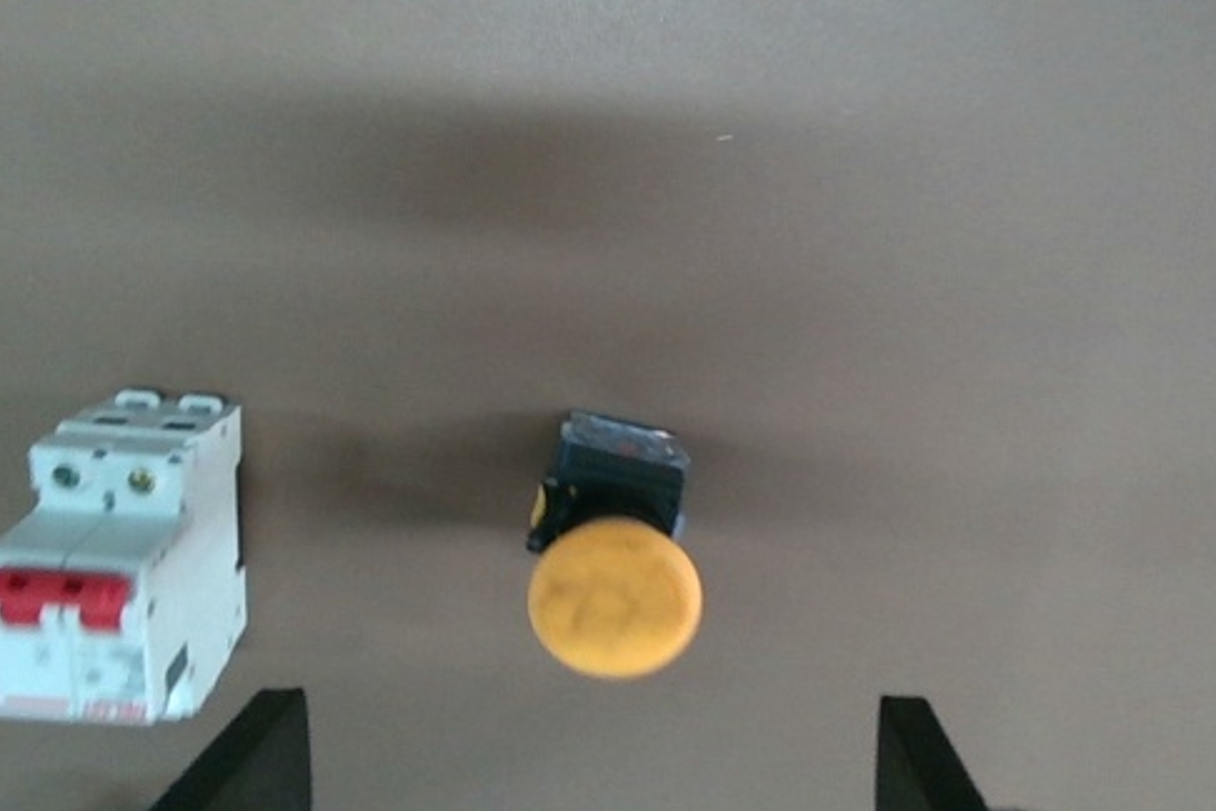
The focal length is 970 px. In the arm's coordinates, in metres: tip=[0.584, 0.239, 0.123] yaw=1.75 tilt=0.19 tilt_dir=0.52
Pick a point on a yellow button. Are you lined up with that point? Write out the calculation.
Yellow button: pixel (614, 596)
Going straight down, the gripper lands at: (600, 571)
Gap right in the picture ~ 0.003 m
Gap up in the picture ~ -0.006 m
Picture right, in the arm's axes = (cos(yaw), sin(yaw)) = (cos(1.75), sin(1.75)) = (-0.178, 0.984)
Picture up, in the arm's axes = (-sin(yaw), cos(yaw)) = (-0.984, -0.178)
Move = gap right * picture right + gap up * picture up = 0.003 * (-0.178, 0.984) + (-0.006) * (-0.984, -0.178) = (0.005, 0.004) m
Target = tip + move = (0.584, 0.239) + (0.005, 0.004) = (0.589, 0.243) m
Length of the move = sqrt(0.005**2 + 0.004**2) = 0.006 m
Lined up (within 0.02 m)? 0.006 < 0.02, so yes
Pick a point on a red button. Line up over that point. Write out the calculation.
Red button: pixel (18, 589)
Going straight down, the gripper lands at: (600, 571)
Gap right in the picture ~ -0.127 m
Gap up in the picture ~ -0.001 m
Picture right, in the arm's axes = (cos(yaw), sin(yaw)) = (cos(1.75), sin(1.75)) = (-0.178, 0.984)
Picture up, in the arm's axes = (-sin(yaw), cos(yaw)) = (-0.984, -0.178)
Move = gap right * picture right + gap up * picture up = -0.127 * (-0.178, 0.984) + (-0.001) * (-0.984, -0.178) = (0.024, -0.125) m
Target = tip + move = (0.584, 0.239) + (0.024, -0.125) = (0.608, 0.114) m
Length of the move = sqrt(0.024**2 + (-0.125)**2) = 0.127 m
Lined up already (within 0.02 m)? 0.127 >= 0.02, so no
